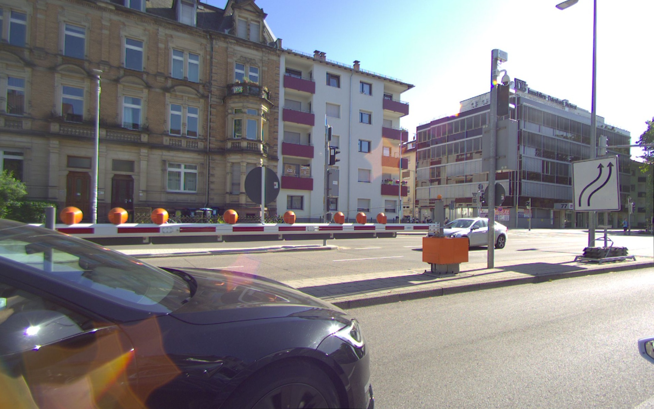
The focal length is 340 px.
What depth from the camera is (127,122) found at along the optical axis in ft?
76.5

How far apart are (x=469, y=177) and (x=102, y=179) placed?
45654 millimetres

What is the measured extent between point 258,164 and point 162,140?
6837 mm

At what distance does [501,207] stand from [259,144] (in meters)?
35.9

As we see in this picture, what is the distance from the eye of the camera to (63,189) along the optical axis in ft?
69.7

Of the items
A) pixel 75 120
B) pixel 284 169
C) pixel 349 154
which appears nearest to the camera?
pixel 75 120

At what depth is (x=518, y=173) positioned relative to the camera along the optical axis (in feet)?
147

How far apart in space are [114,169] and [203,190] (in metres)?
5.81

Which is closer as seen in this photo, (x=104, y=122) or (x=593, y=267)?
(x=593, y=267)

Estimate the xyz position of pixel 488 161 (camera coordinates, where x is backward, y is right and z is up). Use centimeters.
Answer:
(-844, 401, 109)

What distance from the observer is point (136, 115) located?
1048 inches

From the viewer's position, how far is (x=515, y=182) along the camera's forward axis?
44.5 metres

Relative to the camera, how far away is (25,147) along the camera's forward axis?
2013cm

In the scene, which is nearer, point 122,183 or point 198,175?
point 122,183

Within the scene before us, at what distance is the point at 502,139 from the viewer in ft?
27.6

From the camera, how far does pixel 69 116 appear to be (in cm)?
2555

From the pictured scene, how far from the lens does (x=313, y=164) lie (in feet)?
97.8

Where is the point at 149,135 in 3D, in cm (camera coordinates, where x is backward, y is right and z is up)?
(-2355, -1264, 484)

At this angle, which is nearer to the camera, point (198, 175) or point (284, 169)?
point (198, 175)

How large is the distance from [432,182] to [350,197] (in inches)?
1137

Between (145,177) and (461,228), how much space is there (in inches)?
818

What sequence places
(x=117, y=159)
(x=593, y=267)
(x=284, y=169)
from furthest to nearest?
(x=284, y=169) → (x=117, y=159) → (x=593, y=267)

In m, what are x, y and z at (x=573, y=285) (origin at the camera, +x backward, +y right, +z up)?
(-6.91, 5.02, -1.54)
